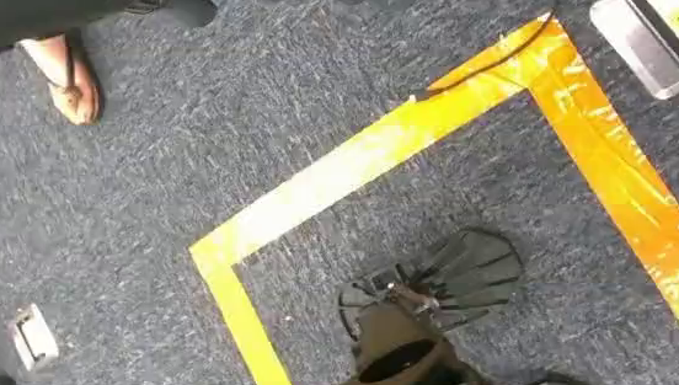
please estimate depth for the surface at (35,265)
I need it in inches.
39.8
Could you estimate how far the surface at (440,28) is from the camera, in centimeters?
63.6
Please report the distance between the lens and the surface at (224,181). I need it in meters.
0.793
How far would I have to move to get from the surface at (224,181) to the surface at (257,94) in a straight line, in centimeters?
14.3
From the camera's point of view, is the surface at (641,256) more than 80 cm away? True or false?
False
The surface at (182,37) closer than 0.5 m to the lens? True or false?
False
